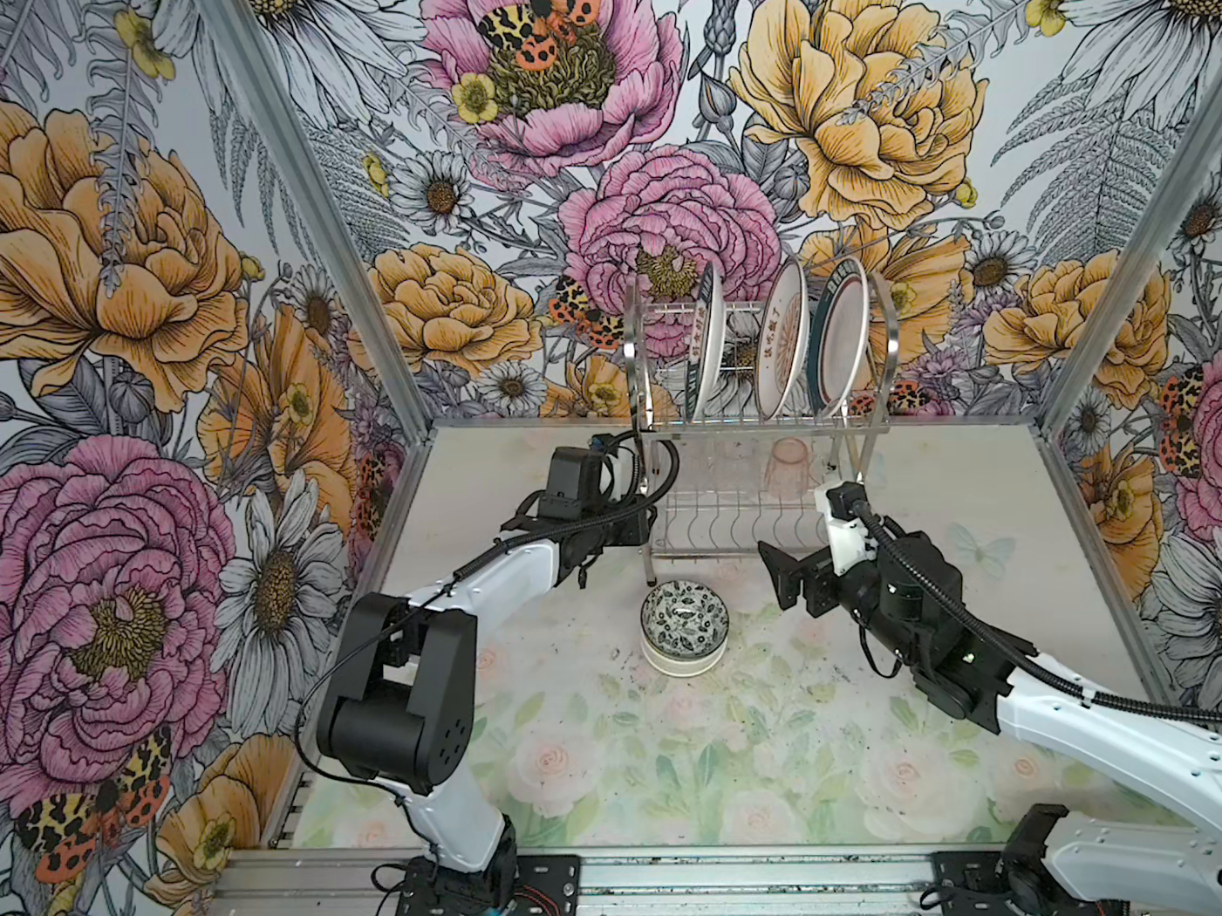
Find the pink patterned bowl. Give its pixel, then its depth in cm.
(682, 618), 92.4 cm
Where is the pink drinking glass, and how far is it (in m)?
(786, 469), 1.026 m
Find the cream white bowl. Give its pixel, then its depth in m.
(699, 665), 0.854 m
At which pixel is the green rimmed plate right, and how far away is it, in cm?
(842, 330), 90.6 cm
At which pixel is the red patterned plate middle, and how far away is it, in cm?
(776, 331), 90.2 cm
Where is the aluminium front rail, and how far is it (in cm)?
(626, 889), 76.6 cm
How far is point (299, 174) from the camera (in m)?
0.894
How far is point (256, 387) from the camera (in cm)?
83.6
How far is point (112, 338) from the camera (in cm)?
63.0
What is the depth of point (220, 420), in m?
0.767
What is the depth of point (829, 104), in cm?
87.6
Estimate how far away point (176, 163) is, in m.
0.710
